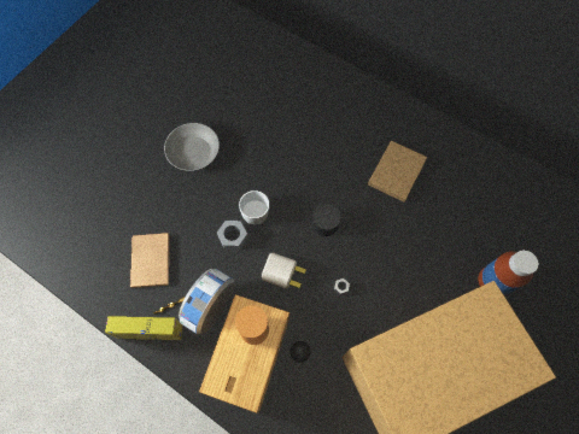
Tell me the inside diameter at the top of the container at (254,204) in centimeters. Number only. 4.2
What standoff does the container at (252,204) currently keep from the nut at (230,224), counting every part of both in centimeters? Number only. 0.8
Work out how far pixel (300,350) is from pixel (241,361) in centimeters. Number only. 8.1
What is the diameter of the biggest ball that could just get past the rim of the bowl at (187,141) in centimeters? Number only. 8.4
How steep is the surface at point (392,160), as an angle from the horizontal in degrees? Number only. 0
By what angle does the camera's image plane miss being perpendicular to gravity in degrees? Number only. 22
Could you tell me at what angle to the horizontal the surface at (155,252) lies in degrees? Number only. 0
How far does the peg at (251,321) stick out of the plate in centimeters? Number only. 6.2
